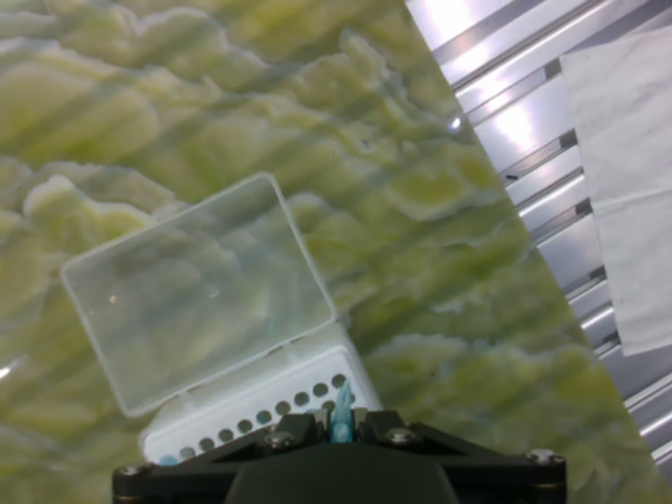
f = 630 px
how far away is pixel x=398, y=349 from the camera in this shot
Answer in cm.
approximately 37.5 cm
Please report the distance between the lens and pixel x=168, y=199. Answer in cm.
approximately 35.8 cm
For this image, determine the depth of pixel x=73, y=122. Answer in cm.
approximately 35.1 cm
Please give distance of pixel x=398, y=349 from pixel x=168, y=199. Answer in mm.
approximately 159 mm
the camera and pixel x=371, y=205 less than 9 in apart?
no
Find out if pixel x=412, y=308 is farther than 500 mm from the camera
no
